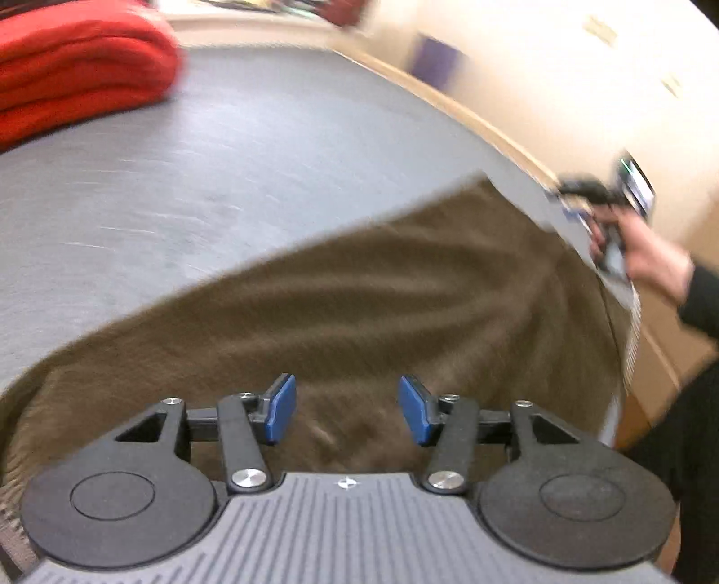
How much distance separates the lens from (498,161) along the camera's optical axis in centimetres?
87.6

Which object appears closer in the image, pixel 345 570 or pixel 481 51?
pixel 345 570

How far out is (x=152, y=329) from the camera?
0.238 m

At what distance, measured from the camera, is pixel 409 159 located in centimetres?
62.6

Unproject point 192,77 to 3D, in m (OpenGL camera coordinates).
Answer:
(-0.414, 0.572, -0.627)

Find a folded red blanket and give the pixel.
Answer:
[77, 68]

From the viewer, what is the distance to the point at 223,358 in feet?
0.799

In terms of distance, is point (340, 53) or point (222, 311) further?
point (340, 53)

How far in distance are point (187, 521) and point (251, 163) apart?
492 mm

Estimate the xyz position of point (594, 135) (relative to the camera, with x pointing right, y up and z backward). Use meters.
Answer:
(0.928, 0.645, -0.913)

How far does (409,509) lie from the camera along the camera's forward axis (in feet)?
0.174

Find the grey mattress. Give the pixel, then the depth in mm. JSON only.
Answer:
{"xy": [202, 171], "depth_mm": 405}

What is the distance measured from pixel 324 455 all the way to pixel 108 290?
24.6cm

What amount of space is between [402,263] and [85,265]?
1.147ft

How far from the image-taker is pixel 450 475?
62 mm

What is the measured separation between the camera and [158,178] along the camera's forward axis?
0.369 metres

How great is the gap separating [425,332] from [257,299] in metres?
0.161

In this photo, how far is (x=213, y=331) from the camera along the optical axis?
0.256 metres

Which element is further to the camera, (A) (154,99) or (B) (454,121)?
(B) (454,121)
